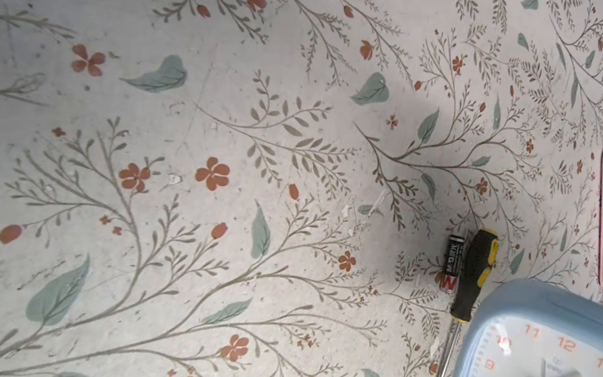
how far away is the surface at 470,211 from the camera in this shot 332 millimetres.
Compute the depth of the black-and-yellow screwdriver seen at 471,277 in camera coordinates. 311 millimetres.
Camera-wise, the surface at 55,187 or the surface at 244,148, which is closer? The surface at 55,187.
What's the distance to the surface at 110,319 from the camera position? 207 millimetres.
